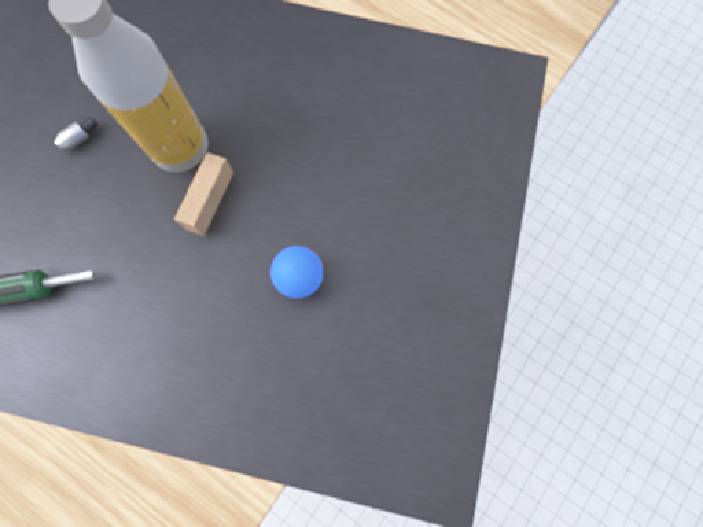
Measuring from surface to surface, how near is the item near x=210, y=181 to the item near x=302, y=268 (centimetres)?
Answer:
7.3 cm
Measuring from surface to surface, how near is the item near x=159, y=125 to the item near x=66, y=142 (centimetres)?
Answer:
4.8 cm
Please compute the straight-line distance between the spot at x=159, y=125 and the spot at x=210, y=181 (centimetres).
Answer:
6.0 cm
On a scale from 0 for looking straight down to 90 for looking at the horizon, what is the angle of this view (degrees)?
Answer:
14 deg
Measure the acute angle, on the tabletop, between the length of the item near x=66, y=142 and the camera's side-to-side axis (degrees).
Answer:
42 deg
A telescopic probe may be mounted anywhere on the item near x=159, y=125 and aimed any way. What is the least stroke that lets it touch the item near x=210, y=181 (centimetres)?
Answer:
1.5 cm
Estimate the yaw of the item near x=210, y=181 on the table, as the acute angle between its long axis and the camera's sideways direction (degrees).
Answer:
69 deg
